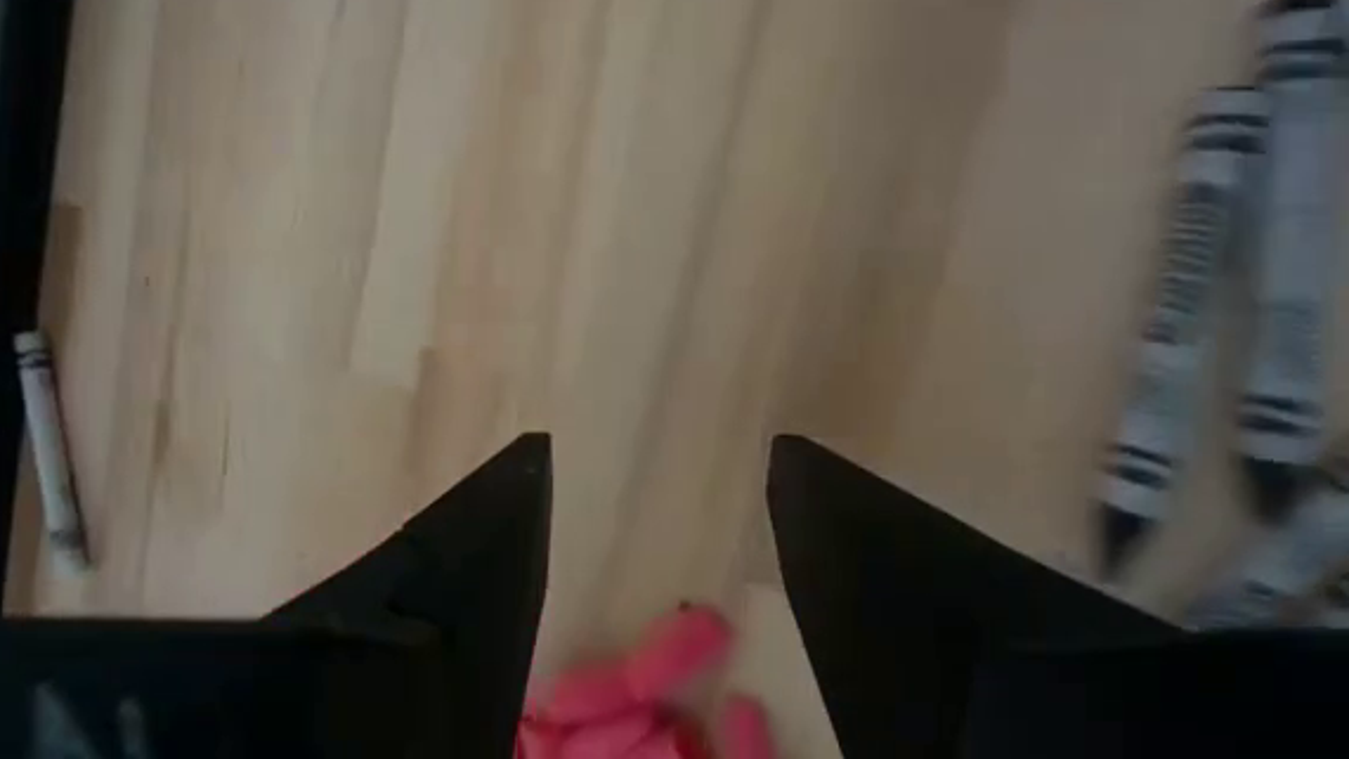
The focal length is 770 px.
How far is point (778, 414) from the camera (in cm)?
16.9
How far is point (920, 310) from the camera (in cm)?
15.8
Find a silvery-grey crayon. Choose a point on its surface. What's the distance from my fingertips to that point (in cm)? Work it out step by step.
Where the fingertips would meet: at (669, 474), depth ≈ 11.0 cm
Silvery-grey crayon: at (1224, 131), depth ≈ 13.2 cm
Ahead = object depth − fingertip depth = 13.2 − 11.0 = 2.2 cm
Right of the fingertips ≈ 10.0 cm
Down from the fingertips ≈ -5.6 cm
Total distance = √(ahead² + right² + down²) = √(2.2² + 10.0² + (-5.6)²) = 11.7 cm
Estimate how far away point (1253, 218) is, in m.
0.134
